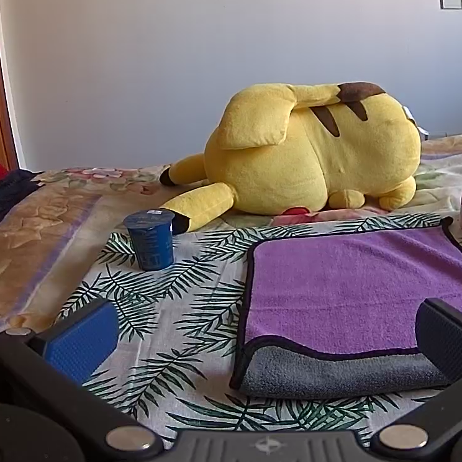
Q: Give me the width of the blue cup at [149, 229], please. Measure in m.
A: About 0.055 m.
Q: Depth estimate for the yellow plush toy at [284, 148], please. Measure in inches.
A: About 30.0 in.
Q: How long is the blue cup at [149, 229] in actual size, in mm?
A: About 80 mm.
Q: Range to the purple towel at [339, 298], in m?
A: About 0.489 m.
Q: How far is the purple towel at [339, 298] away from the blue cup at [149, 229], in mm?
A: About 252 mm.
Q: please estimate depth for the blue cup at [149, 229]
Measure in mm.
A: About 571 mm.
